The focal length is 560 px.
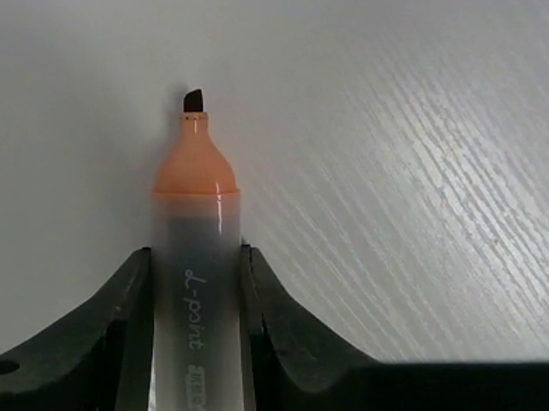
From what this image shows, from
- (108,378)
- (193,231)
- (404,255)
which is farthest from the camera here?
(404,255)

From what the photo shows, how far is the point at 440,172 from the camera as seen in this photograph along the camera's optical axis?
0.152 m

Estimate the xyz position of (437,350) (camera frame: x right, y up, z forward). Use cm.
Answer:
(4.5, -4.0, 16.0)

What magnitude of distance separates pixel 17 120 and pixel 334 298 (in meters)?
0.098

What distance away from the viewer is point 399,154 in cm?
15.0

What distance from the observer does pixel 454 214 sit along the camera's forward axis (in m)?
0.154

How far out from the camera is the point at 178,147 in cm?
13.5

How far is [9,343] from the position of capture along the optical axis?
0.151m

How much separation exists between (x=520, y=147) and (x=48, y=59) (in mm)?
127

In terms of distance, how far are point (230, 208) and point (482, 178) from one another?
0.069 meters

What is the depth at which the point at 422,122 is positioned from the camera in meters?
0.150

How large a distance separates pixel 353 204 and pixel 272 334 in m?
0.071

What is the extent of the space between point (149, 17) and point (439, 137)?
0.082 meters

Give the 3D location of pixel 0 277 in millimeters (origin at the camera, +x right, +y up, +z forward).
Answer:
(-76, -20, 148)

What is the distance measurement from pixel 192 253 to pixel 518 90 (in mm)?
95

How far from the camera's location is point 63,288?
14.9cm

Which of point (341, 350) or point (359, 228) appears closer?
point (341, 350)

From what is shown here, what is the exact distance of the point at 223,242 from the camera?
13.8 centimetres

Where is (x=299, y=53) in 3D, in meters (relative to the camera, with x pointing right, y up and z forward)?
(0.006, 0.039, 0.144)

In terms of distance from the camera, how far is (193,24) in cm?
14.1

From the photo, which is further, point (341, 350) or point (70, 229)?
point (70, 229)

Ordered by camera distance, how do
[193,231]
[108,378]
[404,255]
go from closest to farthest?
[108,378] → [193,231] → [404,255]

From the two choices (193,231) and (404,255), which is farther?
(404,255)
